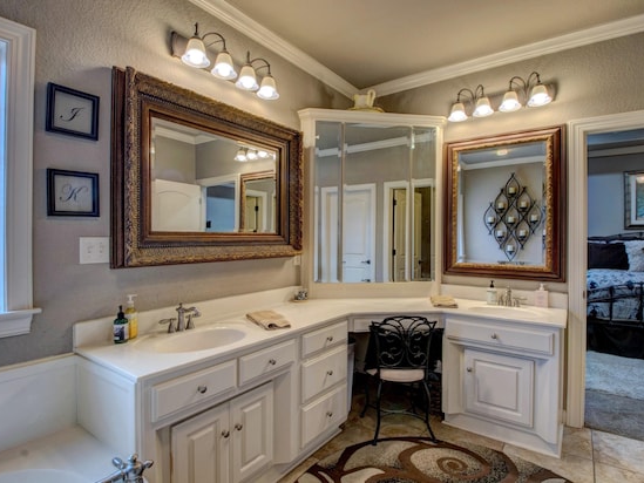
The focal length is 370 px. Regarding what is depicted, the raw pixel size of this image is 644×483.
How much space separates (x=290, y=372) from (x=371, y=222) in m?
1.42

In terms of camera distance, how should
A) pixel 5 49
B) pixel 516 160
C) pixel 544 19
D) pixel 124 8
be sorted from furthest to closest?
pixel 516 160, pixel 544 19, pixel 124 8, pixel 5 49

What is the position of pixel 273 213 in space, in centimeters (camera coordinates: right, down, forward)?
(-34, -20, 263)

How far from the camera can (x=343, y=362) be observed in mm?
2408

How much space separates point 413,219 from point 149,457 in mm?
2381

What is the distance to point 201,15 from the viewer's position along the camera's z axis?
216 centimetres

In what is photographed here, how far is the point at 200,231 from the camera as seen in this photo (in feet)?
7.04

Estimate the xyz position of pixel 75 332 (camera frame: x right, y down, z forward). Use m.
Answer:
(-1.08, 0.40, 1.64)

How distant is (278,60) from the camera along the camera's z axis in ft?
8.85

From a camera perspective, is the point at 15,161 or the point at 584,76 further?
the point at 584,76

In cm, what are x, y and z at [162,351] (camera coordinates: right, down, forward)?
(-76, 53, 179)

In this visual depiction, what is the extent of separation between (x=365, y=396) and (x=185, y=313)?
67.9 inches

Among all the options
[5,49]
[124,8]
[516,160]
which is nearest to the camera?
[5,49]

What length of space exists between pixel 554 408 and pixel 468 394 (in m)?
0.50

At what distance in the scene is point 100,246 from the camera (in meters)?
1.73

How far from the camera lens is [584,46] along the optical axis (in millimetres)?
2520

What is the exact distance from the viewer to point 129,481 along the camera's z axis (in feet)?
3.52

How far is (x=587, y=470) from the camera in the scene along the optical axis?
2.07m

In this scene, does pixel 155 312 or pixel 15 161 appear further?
pixel 155 312

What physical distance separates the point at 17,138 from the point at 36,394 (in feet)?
3.36

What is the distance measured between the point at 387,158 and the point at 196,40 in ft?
5.42

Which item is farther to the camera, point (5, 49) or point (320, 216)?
point (320, 216)

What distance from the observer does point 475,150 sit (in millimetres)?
2964
